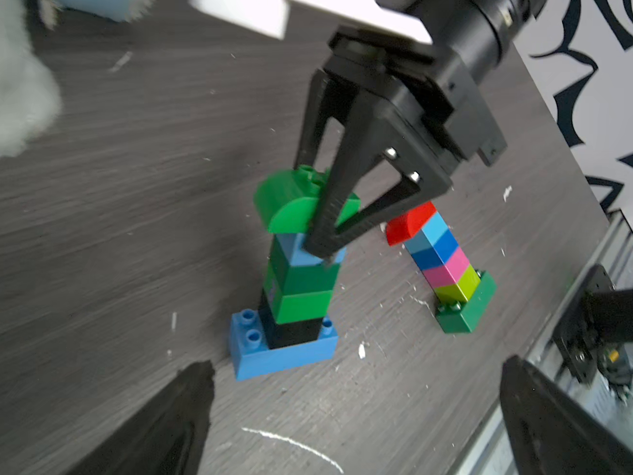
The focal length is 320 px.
How distant is the bright green brick located at column 453, row 293 from the gripper fingertips in cm? Answer in JSON.
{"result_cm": 23.0}
Tell the distance of the fingers tips to the blue brick located at column 256, row 360. (in cm) Answer in JSON.
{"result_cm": 11.3}
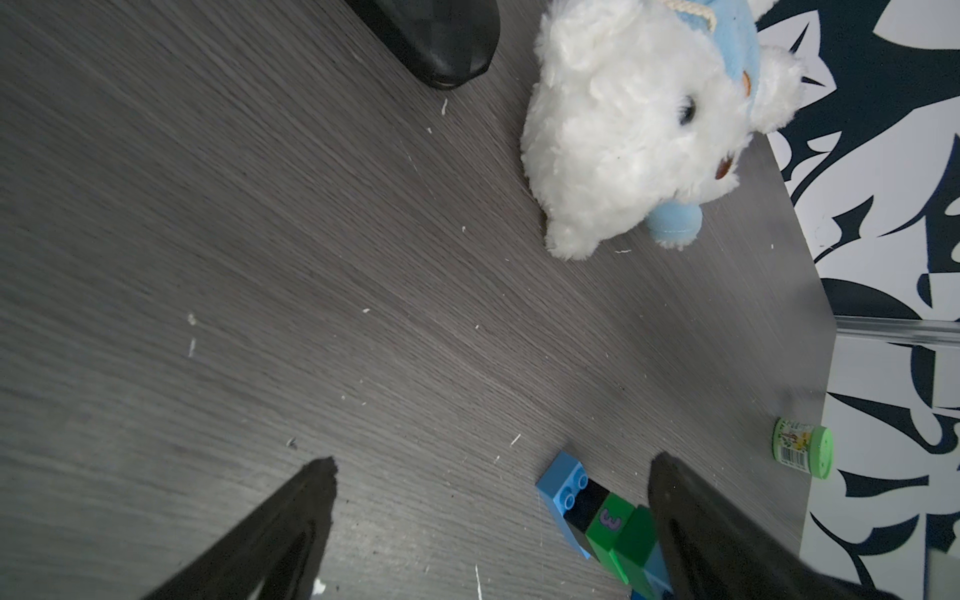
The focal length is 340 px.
How distant is the green brick located at column 635, row 544 from the gripper fingertips in cm? Answer in JSON.
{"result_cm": 15.4}
